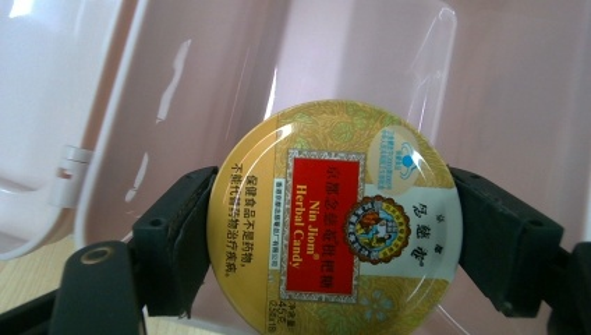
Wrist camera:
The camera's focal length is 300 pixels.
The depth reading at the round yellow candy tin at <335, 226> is seventy-six millimetres.
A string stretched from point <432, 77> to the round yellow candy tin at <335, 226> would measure one hundred ninety-three millimetres.
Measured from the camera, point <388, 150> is seventy-seven millimetres away.
